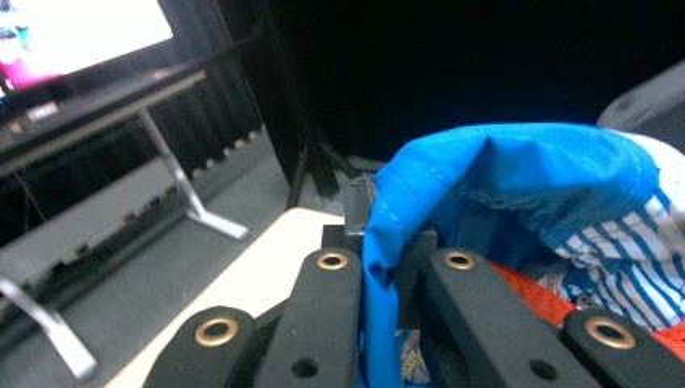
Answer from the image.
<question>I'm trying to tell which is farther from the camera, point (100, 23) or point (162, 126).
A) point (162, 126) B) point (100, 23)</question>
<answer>A)</answer>
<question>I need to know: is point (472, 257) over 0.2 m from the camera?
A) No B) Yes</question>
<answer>A)</answer>
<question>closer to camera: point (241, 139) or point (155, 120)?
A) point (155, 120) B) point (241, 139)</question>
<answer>A)</answer>
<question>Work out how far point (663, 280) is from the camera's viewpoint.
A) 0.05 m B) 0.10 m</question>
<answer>B)</answer>
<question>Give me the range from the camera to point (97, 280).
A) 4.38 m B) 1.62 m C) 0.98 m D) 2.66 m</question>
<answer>B)</answer>
